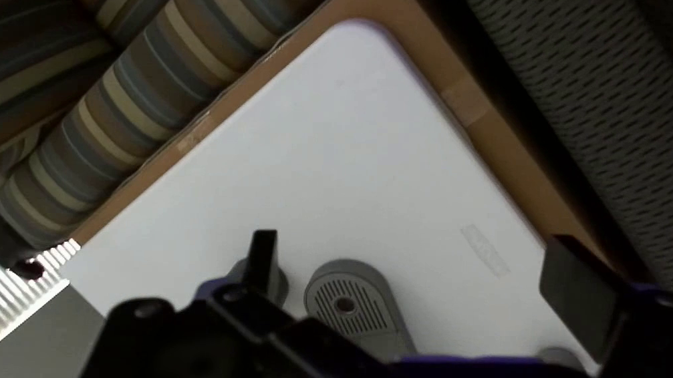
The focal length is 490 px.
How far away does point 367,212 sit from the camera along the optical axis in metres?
0.580

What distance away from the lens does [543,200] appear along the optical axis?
54.8 centimetres

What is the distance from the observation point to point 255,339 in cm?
9.7

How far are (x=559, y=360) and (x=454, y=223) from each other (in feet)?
0.685

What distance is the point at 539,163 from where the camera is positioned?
0.542 m

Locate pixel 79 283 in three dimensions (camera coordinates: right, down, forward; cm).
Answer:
(-39.6, 14.6, 74.5)

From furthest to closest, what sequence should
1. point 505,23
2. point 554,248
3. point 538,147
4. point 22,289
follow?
point 22,289, point 538,147, point 505,23, point 554,248

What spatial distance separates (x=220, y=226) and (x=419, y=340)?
0.300 metres

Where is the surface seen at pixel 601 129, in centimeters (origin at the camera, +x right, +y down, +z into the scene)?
(28.0, -6.2, 52.8)

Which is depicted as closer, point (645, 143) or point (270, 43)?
point (645, 143)

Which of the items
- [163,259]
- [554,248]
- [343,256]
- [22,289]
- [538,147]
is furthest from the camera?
[22,289]

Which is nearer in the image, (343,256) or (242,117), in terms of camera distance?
(242,117)

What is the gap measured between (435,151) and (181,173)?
1.037 feet

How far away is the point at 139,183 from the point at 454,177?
0.415 m

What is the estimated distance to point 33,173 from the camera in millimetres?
744

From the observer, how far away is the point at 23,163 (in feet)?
2.469

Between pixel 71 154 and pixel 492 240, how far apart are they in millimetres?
594

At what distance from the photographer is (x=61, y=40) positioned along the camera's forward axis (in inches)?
29.88

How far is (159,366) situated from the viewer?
9.9cm

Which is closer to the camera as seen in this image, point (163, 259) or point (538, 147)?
point (538, 147)

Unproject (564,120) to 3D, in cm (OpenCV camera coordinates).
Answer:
(24.7, -7.4, 54.1)

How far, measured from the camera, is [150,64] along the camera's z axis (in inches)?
24.57

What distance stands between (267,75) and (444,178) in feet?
0.751
